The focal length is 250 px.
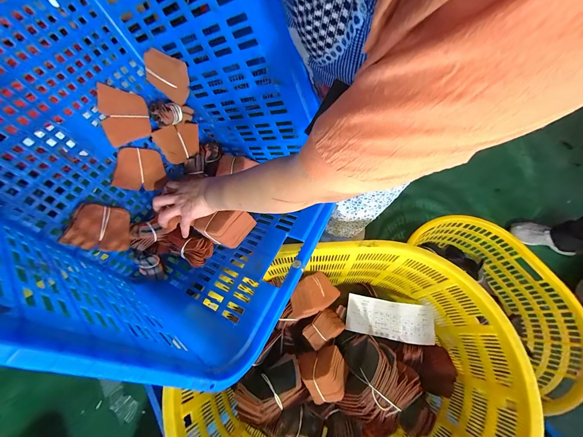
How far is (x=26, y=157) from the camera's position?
0.38 m

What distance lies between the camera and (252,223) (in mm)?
552

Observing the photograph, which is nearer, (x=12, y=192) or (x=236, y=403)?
(x=12, y=192)

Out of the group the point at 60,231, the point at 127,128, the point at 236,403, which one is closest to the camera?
the point at 60,231

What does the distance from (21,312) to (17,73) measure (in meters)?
0.36

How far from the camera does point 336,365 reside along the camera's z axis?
54.1 cm

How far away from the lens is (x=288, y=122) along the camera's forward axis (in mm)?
468

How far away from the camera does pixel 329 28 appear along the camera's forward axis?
193mm

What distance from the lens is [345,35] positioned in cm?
18.6

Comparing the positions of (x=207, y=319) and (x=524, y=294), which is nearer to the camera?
(x=207, y=319)

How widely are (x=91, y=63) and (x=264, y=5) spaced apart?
0.32m

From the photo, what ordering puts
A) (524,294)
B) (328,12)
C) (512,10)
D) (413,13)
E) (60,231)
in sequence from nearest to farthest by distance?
(512,10) → (413,13) → (328,12) → (60,231) → (524,294)

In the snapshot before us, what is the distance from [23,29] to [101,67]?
95 mm

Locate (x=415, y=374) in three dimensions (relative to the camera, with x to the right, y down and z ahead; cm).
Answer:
(26.6, 33.4, 53.5)

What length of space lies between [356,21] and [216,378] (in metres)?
0.43

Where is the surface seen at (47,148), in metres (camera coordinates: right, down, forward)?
(-0.389, -0.112, 0.398)

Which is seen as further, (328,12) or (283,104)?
(283,104)

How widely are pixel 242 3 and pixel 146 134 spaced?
30.8cm

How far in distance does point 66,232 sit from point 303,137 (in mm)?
444

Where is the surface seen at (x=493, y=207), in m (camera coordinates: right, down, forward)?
(0.999, -0.053, 1.233)

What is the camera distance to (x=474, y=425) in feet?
1.61

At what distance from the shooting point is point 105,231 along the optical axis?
457 mm

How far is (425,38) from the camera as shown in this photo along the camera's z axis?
0.12 meters
